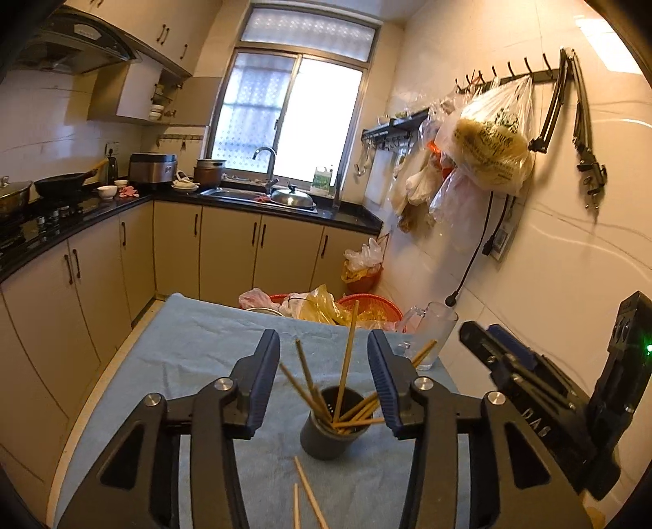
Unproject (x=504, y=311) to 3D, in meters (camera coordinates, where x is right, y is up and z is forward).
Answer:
(0.467, -0.105, 0.523)

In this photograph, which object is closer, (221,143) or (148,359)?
(148,359)

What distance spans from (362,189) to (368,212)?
0.285 meters

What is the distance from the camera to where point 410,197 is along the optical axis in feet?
3.074

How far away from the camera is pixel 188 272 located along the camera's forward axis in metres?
1.479

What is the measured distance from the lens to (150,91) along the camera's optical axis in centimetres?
100.8

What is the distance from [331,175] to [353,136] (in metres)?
0.364

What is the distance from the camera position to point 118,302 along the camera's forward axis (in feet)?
3.362

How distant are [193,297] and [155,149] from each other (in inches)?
50.33

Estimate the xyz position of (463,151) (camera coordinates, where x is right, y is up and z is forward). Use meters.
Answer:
(0.341, 0.292, 0.492)

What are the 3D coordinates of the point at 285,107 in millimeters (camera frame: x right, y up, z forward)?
(-306, 1288, 1652)

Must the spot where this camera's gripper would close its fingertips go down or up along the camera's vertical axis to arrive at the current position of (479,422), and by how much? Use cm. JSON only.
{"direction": "down", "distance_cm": 1.7}

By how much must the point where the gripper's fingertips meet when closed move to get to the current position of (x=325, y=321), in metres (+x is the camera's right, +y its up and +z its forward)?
(0.005, -0.133, 0.694)

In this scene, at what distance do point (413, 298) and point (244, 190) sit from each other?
139.8cm

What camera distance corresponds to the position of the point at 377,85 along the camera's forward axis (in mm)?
1569

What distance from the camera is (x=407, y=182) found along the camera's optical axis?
92.5 cm

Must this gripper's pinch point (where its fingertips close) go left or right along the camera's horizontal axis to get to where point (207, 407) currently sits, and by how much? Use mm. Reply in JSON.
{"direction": "left", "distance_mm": 36}

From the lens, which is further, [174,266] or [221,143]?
[221,143]

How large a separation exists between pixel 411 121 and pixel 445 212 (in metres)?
0.616

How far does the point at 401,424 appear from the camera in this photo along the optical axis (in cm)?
6.5

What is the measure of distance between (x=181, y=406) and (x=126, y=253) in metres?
1.446

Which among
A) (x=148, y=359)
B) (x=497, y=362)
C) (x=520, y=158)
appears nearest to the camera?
(x=497, y=362)

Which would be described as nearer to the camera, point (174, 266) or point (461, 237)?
point (461, 237)

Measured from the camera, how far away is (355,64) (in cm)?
153.6

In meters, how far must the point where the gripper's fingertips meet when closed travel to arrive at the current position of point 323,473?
0.293

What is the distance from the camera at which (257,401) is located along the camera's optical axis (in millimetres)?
76

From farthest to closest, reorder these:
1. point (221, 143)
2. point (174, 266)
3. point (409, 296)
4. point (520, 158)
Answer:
point (221, 143)
point (174, 266)
point (409, 296)
point (520, 158)
